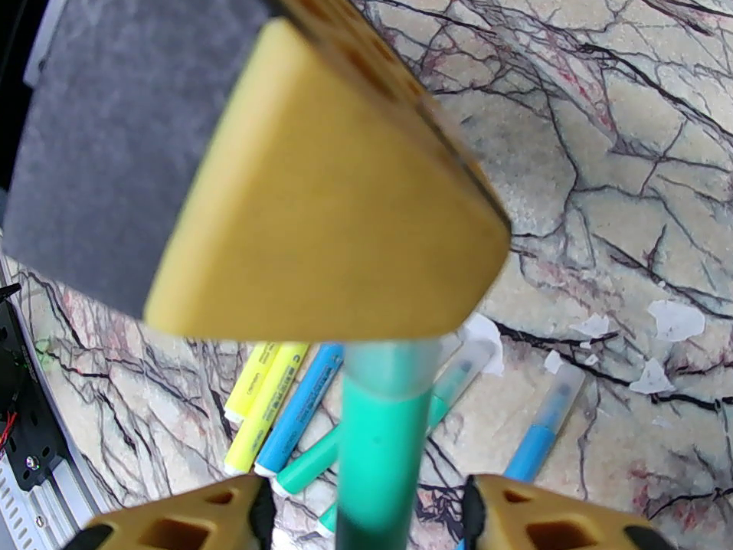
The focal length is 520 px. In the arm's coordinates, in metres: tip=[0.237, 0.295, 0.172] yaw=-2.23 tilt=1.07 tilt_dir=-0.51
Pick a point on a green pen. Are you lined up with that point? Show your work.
Green pen: at (378, 459)
Spot straight below the gripper: (382, 460)
Gap right in the picture ≈ 0.003 m
Gap up in the picture ≈ -0.001 m
Picture right, in the arm's axes = (cos(yaw), sin(yaw)) = (cos(-2.23), sin(-2.23)) = (-0.612, -0.790)
Picture up, in the arm's axes = (-sin(yaw), cos(yaw)) = (0.790, -0.612)
Move = gap right × picture right + gap up × picture up = 0.003 × (-0.612, -0.790) + (-0.001) × (0.790, -0.612) = (-0.003, -0.002) m
Goal = tip + move = (0.237, 0.295) + (-0.003, -0.002) = (0.234, 0.293) m
Length of the move = √((-0.003)² + (-0.002)²) = 0.004 m
Lined up (within 0.02 m)? 0.004 < 0.02, so yes
